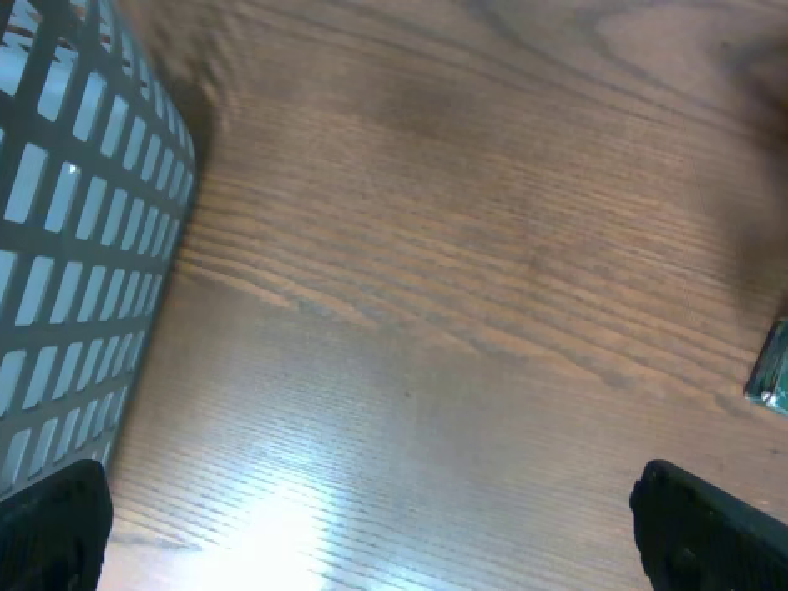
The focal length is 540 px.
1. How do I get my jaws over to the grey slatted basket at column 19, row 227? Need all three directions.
left 11.8 centimetres / up 1.4 centimetres / forward 10.5 centimetres
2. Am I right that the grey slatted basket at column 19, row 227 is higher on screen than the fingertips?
yes
